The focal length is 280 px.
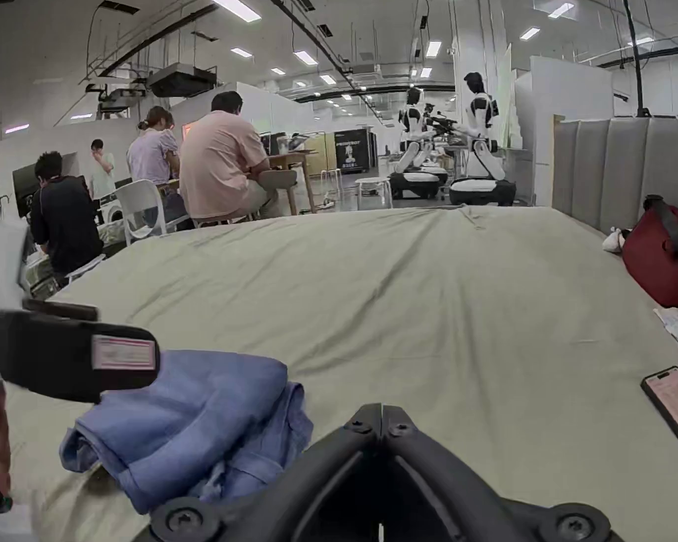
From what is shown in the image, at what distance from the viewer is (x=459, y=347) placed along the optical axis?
0.292 metres

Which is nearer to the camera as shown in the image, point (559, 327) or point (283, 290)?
point (559, 327)

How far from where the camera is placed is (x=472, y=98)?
2298 millimetres

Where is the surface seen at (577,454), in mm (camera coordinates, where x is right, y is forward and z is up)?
(186, 136, -150)

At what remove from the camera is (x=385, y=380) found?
0.877 feet

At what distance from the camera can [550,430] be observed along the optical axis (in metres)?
0.167

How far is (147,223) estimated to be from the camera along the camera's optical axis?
1.657m

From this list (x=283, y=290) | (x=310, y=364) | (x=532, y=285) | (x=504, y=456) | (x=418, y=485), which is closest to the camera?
(x=418, y=485)

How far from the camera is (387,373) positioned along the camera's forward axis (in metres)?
0.276

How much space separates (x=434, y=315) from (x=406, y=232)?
38.7cm

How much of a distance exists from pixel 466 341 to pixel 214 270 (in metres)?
0.561

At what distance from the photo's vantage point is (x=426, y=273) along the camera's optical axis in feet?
1.558

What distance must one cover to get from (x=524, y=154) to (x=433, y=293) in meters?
3.174

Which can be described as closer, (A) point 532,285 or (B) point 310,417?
(B) point 310,417

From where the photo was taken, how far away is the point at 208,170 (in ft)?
4.491

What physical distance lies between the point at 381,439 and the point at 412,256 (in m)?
0.495

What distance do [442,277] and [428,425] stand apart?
292mm

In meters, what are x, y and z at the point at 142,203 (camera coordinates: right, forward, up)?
(-1.276, 1.529, 0.434)

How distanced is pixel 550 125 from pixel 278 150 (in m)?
1.673

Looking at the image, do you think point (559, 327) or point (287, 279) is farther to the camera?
point (287, 279)

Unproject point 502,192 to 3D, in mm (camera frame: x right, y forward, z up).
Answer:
(1583, 2385, 804)

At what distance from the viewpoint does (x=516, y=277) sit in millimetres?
416

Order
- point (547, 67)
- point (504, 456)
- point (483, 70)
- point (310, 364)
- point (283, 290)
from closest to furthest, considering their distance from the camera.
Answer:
point (504, 456), point (310, 364), point (283, 290), point (547, 67), point (483, 70)
